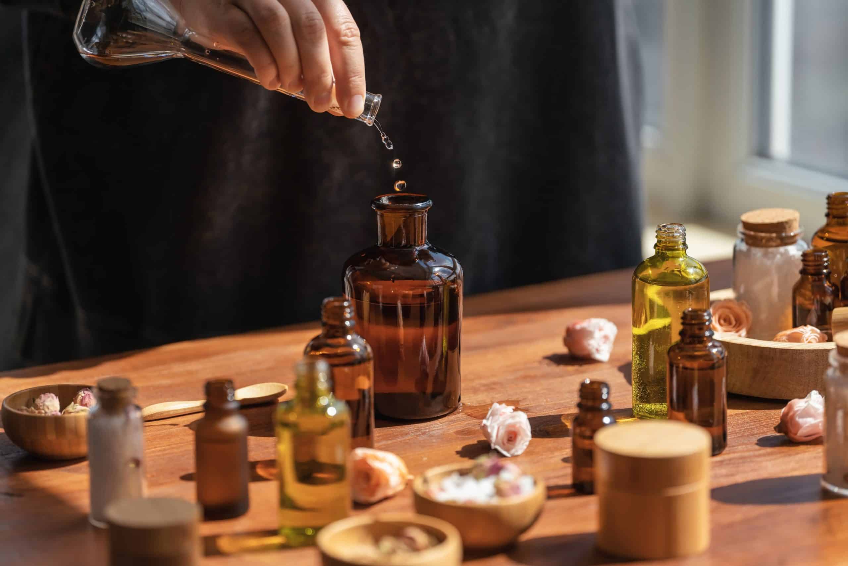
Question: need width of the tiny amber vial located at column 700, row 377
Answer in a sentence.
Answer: Side to side, the width of the tiny amber vial located at column 700, row 377 is about 0.031 m.

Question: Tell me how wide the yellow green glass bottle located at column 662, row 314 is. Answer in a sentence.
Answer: To grasp the yellow green glass bottle located at column 662, row 314, the gripper must open about 0.042 m.

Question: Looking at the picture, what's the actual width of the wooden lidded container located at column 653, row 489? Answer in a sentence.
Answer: In reality, the wooden lidded container located at column 653, row 489 is 0.052 m wide.

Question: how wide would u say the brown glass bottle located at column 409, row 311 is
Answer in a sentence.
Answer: A grasp on the brown glass bottle located at column 409, row 311 requires a jaw opening of about 0.060 m.

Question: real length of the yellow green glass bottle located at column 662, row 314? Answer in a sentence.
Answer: The estimated length of the yellow green glass bottle located at column 662, row 314 is 0.110 m.

